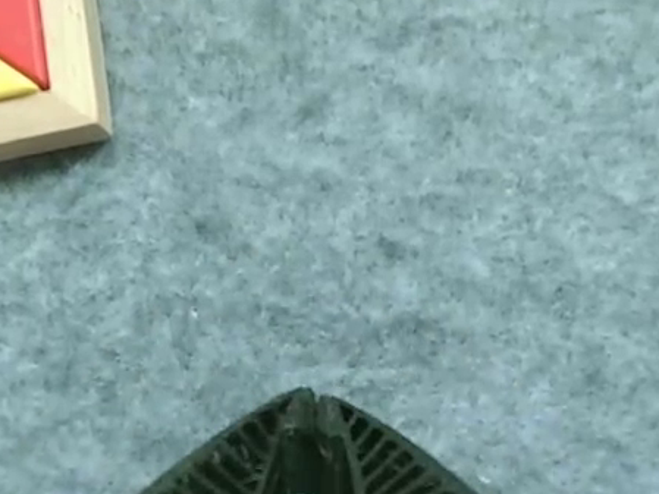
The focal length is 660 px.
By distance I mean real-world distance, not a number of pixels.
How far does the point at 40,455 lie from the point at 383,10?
121mm

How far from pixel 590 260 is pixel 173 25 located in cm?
10.6

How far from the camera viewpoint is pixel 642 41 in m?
0.144

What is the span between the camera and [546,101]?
144 millimetres

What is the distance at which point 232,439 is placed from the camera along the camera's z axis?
4.30 inches

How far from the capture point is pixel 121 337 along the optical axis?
142mm

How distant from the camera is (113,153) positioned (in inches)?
5.94

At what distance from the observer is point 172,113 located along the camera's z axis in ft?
0.497

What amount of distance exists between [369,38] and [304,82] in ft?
0.057

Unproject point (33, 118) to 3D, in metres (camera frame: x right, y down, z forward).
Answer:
(-0.062, -0.027, 0.145)

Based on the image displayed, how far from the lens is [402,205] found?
142 millimetres

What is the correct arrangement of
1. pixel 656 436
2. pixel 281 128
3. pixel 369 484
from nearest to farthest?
pixel 369 484 < pixel 656 436 < pixel 281 128

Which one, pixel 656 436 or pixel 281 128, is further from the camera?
pixel 281 128

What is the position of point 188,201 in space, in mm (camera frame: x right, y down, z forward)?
(-31, -10, 147)

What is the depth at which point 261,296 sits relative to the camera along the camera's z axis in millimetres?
141

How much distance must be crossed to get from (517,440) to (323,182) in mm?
67

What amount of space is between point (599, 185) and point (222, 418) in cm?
9.3

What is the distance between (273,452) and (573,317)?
0.069 meters

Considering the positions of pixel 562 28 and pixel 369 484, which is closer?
pixel 369 484

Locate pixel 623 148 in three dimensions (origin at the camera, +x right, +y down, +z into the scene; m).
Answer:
(0.063, -0.021, 0.140)

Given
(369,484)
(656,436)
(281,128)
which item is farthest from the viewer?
(281,128)

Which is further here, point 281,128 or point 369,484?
point 281,128

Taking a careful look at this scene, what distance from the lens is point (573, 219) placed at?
0.138 m
